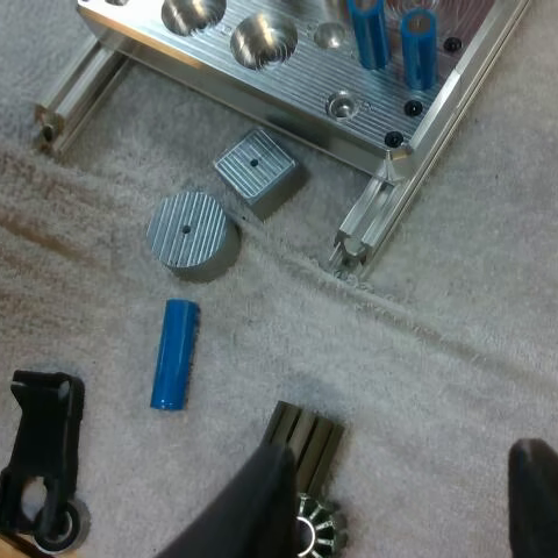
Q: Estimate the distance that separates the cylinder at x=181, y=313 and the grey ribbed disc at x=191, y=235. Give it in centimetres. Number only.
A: 4.6
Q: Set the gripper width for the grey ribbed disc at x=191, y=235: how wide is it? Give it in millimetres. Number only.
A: 54
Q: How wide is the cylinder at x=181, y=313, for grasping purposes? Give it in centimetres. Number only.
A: 1.9
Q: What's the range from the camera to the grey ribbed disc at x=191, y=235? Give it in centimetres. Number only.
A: 41.8
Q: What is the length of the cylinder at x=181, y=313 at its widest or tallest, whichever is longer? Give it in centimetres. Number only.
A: 6.4
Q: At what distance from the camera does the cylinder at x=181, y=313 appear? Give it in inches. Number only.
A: 16.4
